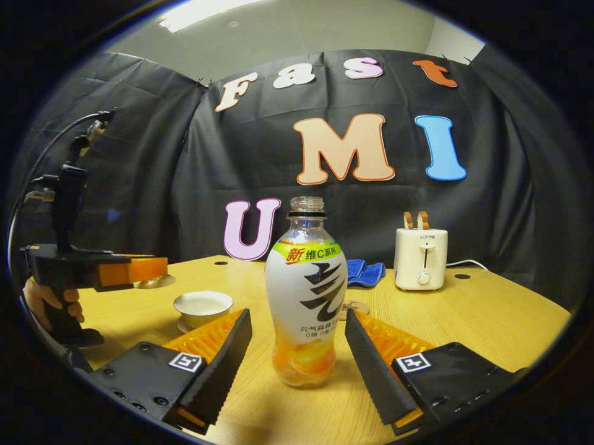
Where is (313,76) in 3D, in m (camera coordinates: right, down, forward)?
(0.075, -0.833, 0.737)

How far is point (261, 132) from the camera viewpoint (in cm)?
84.5

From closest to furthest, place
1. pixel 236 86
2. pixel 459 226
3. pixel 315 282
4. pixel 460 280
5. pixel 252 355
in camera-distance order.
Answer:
pixel 315 282 → pixel 252 355 → pixel 460 280 → pixel 459 226 → pixel 236 86

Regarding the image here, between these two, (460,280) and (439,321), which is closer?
(439,321)

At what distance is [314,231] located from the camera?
145 mm

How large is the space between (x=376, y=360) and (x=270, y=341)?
0.222 meters

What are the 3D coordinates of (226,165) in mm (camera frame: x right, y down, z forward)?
(-358, -327, 928)

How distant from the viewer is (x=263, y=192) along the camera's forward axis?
841 mm

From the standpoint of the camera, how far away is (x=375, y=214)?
2.175 feet

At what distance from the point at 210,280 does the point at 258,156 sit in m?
0.635

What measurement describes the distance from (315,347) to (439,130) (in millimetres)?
831

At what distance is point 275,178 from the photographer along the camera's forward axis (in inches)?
32.16

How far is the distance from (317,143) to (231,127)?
53.2 cm

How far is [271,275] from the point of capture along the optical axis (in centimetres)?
13.6

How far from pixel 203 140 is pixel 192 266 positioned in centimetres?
81.7

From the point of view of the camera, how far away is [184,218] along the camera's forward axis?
0.964m

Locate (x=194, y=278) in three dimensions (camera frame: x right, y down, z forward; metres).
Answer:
(-0.328, 0.200, 0.549)

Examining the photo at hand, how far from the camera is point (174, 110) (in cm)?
88.6

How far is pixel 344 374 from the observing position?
0.154 m

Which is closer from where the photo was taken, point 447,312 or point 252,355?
point 252,355

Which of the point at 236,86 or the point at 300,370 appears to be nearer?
the point at 300,370

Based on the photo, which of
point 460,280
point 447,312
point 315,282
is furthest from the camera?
point 460,280

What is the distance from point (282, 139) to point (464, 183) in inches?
30.03
